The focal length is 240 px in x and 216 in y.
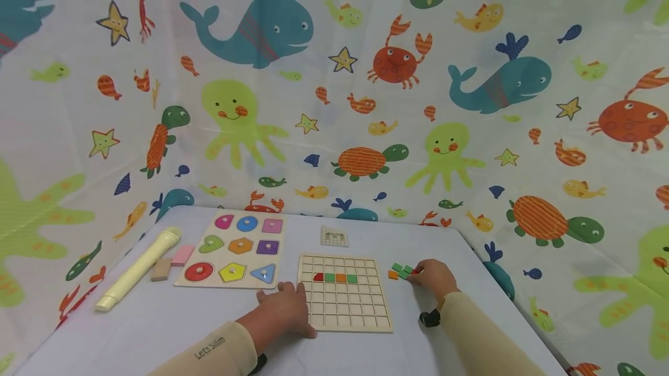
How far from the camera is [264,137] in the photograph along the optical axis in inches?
27.23

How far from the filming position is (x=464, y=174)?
80.2 centimetres

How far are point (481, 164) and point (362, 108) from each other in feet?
1.406

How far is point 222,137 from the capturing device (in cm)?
68.2

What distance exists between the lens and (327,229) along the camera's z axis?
0.800 m

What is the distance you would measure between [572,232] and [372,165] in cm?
52.7

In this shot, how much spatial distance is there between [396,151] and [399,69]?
0.243 m

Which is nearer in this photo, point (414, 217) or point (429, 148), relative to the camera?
point (429, 148)

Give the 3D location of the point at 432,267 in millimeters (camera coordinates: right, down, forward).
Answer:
(237, 224, 628)

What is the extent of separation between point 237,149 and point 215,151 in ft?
0.211

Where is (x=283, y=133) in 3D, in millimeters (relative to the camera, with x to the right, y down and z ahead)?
(-159, -171, 682)

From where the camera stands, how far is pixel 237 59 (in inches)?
22.71

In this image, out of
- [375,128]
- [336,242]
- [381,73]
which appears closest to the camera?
[381,73]

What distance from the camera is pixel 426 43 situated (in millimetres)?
574

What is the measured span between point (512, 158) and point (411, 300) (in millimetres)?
548

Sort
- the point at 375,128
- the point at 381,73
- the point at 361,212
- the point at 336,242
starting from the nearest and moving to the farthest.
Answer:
the point at 381,73 → the point at 375,128 → the point at 336,242 → the point at 361,212

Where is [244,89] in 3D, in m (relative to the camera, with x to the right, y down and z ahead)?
(-0.241, -0.278, 0.614)

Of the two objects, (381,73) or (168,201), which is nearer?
(381,73)

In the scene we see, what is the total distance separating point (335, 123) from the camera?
2.183 feet

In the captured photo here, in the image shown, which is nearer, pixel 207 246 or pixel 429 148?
pixel 207 246

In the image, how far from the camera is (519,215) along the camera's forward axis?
698 millimetres

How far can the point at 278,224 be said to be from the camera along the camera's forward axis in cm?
77.4

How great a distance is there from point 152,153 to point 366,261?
0.617 metres
